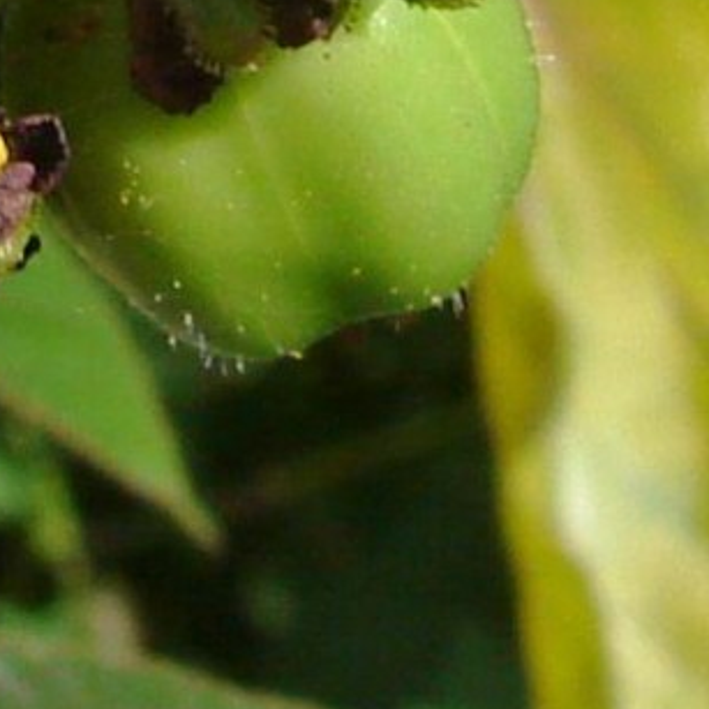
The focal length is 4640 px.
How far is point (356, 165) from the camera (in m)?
0.11
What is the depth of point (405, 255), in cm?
10.7
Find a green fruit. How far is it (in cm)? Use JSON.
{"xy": [289, 165], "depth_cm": 10.6}
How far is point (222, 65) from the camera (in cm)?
10.4
